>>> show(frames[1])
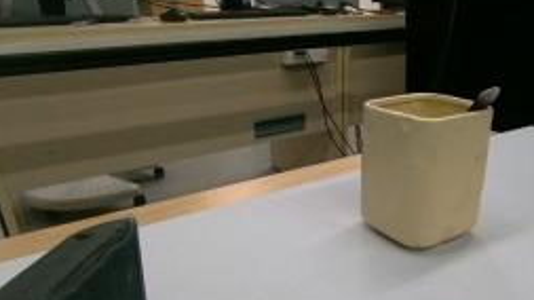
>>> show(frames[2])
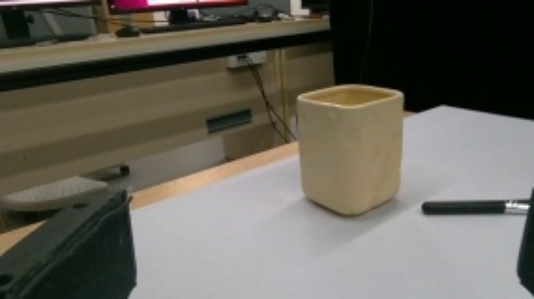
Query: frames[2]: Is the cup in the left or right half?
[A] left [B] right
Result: [B]
